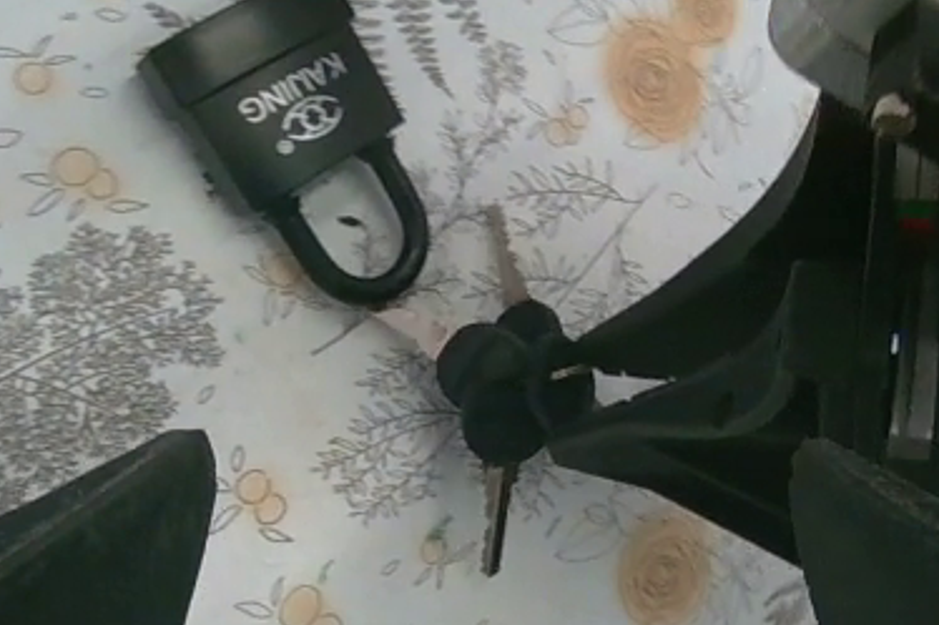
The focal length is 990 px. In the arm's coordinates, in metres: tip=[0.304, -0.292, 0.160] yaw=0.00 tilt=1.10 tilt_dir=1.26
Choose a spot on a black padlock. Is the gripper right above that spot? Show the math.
Black padlock: at (279, 96)
Going straight down, the gripper lands at: (240, 459)
Gap right in the image ≈ -0.003 m
Gap up in the image ≈ 0.092 m
Image right, in the arm's axes = (cos(yaw), sin(yaw)) = (cos(0.00), sin(0.00)) = (1.000, 0.000)
Image up, in the arm's axes = (-sin(yaw), cos(yaw)) = (0.000, 1.000)
Move = gap right · image right + gap up · image up = -0.003 · (1.000, 0.000) + 0.092 · (0.000, 1.000) = (-0.003, 0.092) m
Target = tip + move = (0.304, -0.292) + (-0.003, 0.092) = (0.301, -0.200) m
Length of the move = √((-0.003)² + 0.092²) = 0.092 m
Lined up (within 0.02 m)? 0.092 ≥ 0.02, so no
